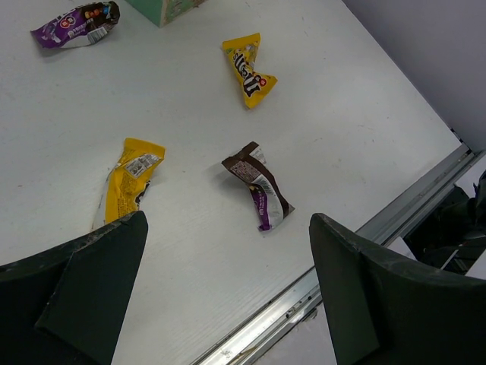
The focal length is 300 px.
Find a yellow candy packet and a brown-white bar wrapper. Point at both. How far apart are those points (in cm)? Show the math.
Yellow candy packet: pixel (240, 49), depth ≈ 49.1 cm
Brown-white bar wrapper: pixel (245, 165), depth ≈ 39.0 cm
Offset in the image plane ≈ 19.8 cm
Depth offset = 49.1 - 39.0 = 10.1 cm
Straight-line distance = √(offset in the image plane² + depth offset²) = √(19.8² + 10.1²) = 22.2 cm
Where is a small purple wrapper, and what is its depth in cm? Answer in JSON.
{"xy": [83, 26], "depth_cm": 41.0}
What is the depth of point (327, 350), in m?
0.37
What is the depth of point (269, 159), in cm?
45.9
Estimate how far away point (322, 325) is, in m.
0.38
